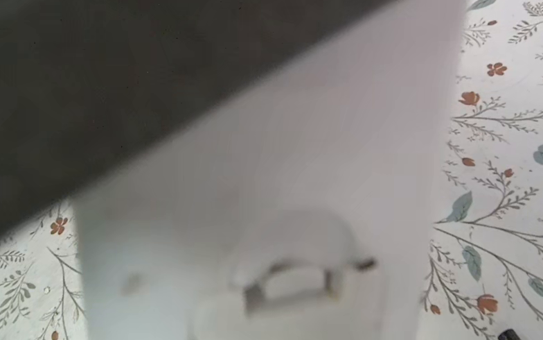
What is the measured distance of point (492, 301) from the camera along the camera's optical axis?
294 mm

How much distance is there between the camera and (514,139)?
360mm

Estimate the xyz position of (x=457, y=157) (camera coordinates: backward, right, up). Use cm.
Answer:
(-36.2, 14.2, 1.1)

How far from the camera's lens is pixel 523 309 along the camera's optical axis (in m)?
0.287

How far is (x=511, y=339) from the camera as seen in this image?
0.900 feet

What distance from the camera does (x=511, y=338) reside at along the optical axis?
275 millimetres

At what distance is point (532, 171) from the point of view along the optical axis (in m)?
0.340

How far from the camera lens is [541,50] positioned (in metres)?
0.406

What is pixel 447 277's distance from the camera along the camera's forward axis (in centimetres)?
31.0

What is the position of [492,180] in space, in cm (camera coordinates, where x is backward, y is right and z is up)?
(-34.3, 15.9, -0.6)

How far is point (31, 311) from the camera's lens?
37.7 cm
